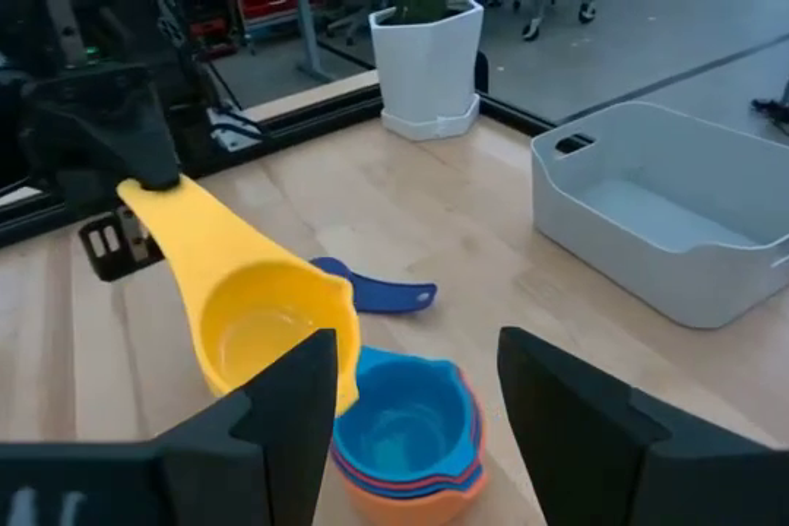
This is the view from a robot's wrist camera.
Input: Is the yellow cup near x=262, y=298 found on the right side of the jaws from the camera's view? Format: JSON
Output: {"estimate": false}
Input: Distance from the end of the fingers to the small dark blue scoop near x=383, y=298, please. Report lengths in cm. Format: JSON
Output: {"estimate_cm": 28.1}
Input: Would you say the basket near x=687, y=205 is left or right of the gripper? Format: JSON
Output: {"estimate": "right"}
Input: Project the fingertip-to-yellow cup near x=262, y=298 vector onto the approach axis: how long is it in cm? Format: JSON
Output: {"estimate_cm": 8.6}
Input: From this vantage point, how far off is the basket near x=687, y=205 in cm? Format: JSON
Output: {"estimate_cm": 42.5}
